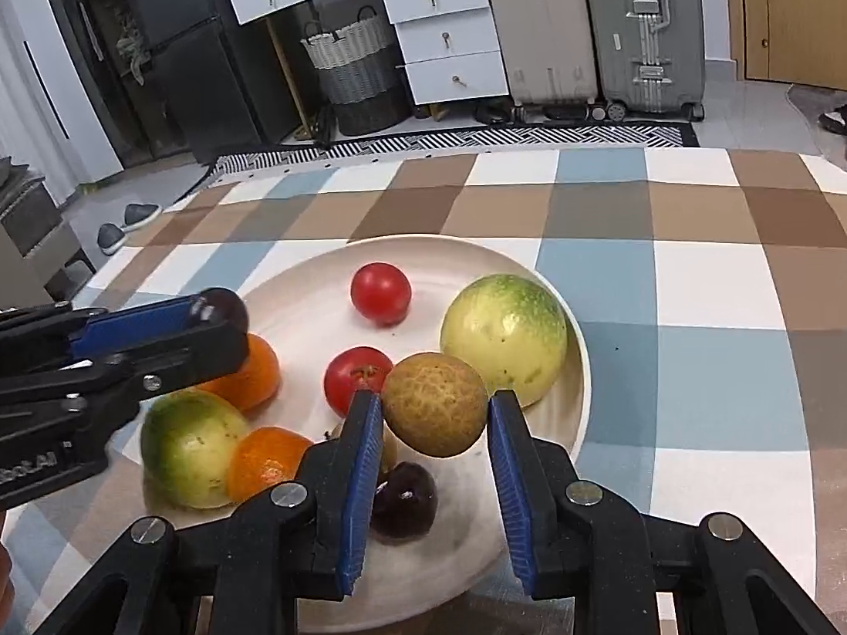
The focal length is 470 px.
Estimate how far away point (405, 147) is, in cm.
169.3
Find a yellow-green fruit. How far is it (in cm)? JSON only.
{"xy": [504, 338], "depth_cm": 16.9}
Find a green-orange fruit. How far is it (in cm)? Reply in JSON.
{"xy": [191, 446], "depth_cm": 16.4}
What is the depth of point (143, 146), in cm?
246.7
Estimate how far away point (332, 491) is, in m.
0.081
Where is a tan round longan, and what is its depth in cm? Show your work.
Location: (436, 403)
Edges: (412, 448), (458, 358)
Apparent size = sqrt((458 - 412)^2 + (448 - 358)^2) = 101 px
Real size ≈ 2.8 cm
Depth = focal length * real size / apparent size = 470 * 2.8 / 101 = 13.0 cm
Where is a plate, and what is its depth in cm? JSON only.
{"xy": [558, 421], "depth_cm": 17.9}
